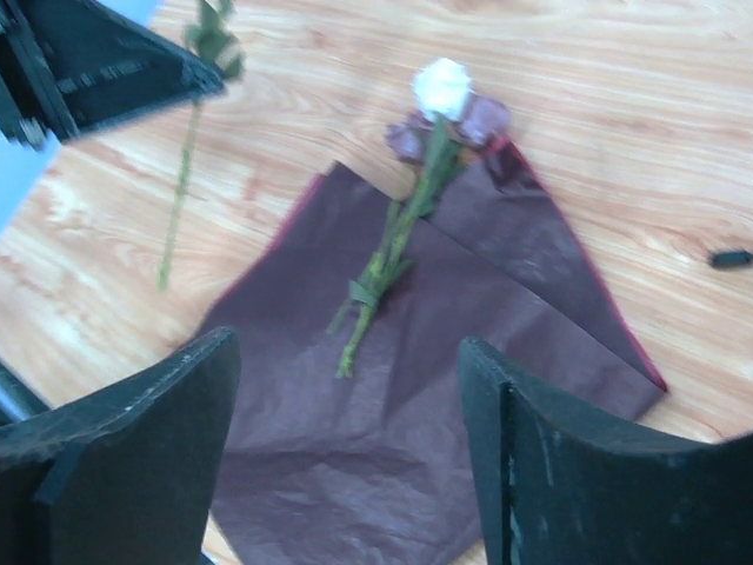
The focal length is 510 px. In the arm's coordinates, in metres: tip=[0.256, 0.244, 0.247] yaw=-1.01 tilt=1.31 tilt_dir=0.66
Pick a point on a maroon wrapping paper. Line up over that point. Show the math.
Maroon wrapping paper: pixel (345, 489)
Spot straight below the gripper: (476, 433)
Offset right in the image ≈ -0.091 m
Offset up in the image ≈ -0.035 m
Image right, in the arm's axes = (cos(yaw), sin(yaw)) = (cos(-1.01), sin(-1.01)) = (0.532, -0.847)
Image up, in the arm's axes = (-sin(yaw), cos(yaw)) = (0.847, 0.532)
Move = offset right × image right + offset up × image up = -0.091 × (0.532, -0.847) + (-0.035) × (0.847, 0.532) = (-0.078, 0.058) m
Target = tip + move = (0.256, 0.244) + (-0.078, 0.058) = (0.178, 0.302) m
Length of the move = √((-0.078)² + 0.058²) = 0.097 m
Lined up before moving (within 0.02 m)? 0.097 ≥ 0.02, so no
